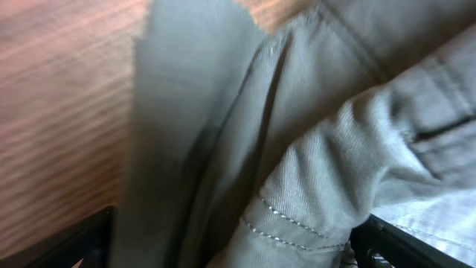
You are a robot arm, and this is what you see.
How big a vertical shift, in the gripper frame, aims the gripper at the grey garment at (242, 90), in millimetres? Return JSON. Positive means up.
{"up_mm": 39}

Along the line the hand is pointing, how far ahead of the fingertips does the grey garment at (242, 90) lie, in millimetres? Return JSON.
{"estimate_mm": 46}

